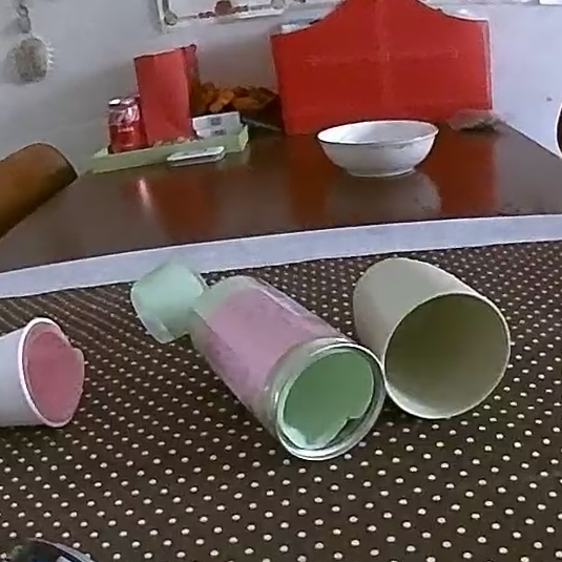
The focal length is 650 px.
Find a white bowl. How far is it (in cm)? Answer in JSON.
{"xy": [378, 148], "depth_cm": 82.2}
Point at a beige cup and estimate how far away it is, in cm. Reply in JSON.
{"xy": [436, 338], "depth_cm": 39.5}
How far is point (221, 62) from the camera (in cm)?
129.9
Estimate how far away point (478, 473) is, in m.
0.34
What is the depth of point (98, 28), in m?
1.25
